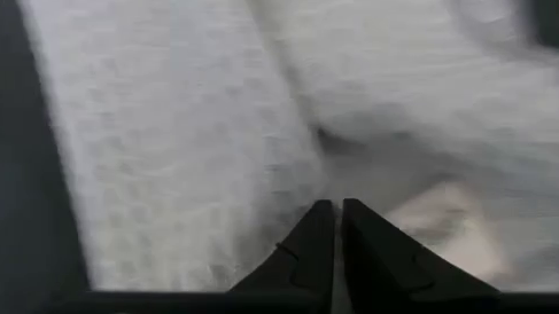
Q: distance pixel column 536, row 54 and pixel column 164, row 135
Report lengths in cm. A rough figure will do.
A: 12 cm.
Q: distance pixel column 208, row 147 and pixel column 522, row 191
Report lengths in cm. A rough figure will do.
A: 10 cm.
Q: distance pixel column 146, row 102 and pixel column 44, row 220
Report lengths in cm. A rough figure will do.
A: 6 cm.
Q: Pixel column 146, row 102 is how far from the camera? Report lengths in cm. A rough figure will do.
A: 12 cm.
